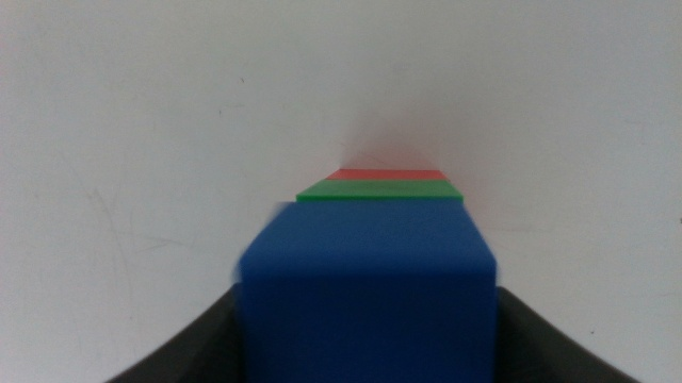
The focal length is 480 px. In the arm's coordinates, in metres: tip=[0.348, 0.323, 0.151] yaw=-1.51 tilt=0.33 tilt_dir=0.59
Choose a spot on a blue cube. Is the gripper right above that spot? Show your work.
Blue cube: at (366, 297)
Where the gripper would land: (368, 318)
Offset right in the image ~ 0.003 m
Offset up in the image ~ 0.011 m
Image right, in the arm's axes = (cos(yaw), sin(yaw)) = (cos(-1.51), sin(-1.51)) = (0.061, -0.998)
Image up, in the arm's axes = (-sin(yaw), cos(yaw)) = (0.998, 0.061)
Move = offset right * image right + offset up * image up = 0.003 * (0.061, -0.998) + 0.011 * (0.998, 0.061) = (0.011, -0.002) m
New position = tip + move = (0.348, 0.323) + (0.011, -0.002) = (0.359, 0.321) m
Distance to move = sqrt(0.011**2 + (-0.002)**2) = 0.011 m
Lined up (within 0.02 m)? 0.011 < 0.02, so yes
